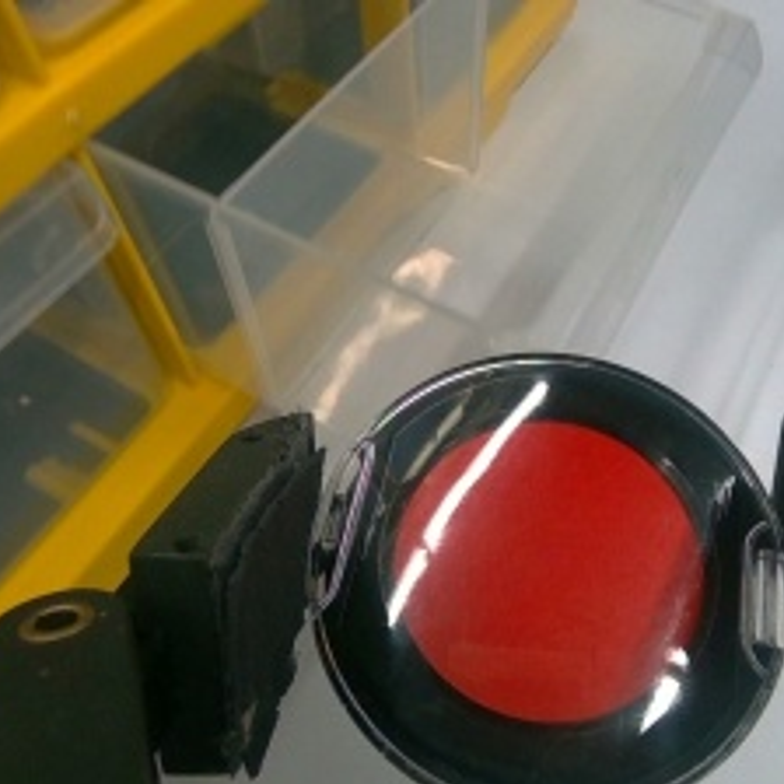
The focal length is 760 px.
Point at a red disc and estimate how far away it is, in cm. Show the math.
Location: (547, 579)
Edge pixels: (398, 547), (702, 598)
Span in the image = √((702 − 398)² + (598 − 547)²) = 308 px
True span ≈ 3.4 cm
Depth = focal length × true span / span in the image = 760 × 3.4 / 308 = 8.4 cm
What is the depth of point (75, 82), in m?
0.138
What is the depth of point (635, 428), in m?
0.090
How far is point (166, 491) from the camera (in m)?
0.203
